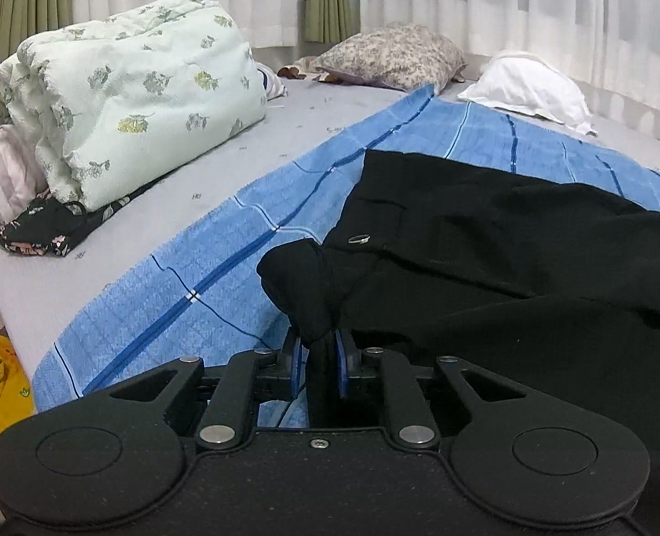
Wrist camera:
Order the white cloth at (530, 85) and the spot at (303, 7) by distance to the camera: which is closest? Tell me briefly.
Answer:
It looks like the white cloth at (530, 85) is nearer.
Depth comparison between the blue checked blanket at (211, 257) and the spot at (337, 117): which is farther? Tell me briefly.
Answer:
The spot at (337, 117), it's more distant.
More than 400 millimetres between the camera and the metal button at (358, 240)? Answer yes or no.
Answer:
no
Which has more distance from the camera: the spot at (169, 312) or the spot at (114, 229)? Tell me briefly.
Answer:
Looks like the spot at (114, 229).
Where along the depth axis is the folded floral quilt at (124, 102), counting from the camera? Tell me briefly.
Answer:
It's roughly 350 millimetres from the lens.
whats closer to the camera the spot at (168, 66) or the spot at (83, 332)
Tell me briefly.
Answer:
The closer one is the spot at (83, 332).
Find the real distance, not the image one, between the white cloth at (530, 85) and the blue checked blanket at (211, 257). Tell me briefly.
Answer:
Roughly 1000 millimetres in a straight line.
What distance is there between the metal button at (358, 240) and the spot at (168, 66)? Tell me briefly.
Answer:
399 millimetres
